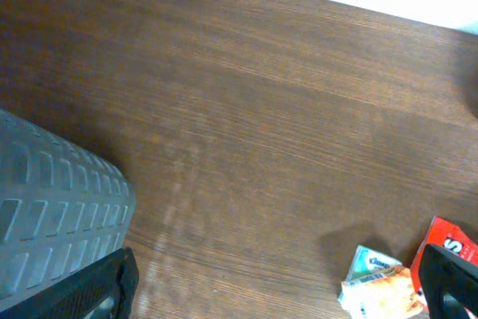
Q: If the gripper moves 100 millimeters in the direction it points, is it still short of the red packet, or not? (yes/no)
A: yes
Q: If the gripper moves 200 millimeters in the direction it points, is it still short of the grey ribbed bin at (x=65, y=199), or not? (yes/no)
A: no
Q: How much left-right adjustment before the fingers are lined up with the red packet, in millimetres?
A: Should be 212 millimeters to the right.
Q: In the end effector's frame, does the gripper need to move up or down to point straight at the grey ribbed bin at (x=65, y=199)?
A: The gripper should go down.
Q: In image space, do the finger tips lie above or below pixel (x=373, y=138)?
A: In the image, the finger tips are below pixel (x=373, y=138).
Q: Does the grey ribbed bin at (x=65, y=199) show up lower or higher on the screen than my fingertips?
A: The grey ribbed bin at (x=65, y=199) is higher in the frame.
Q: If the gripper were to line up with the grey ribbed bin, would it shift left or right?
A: Left, judging by the image.
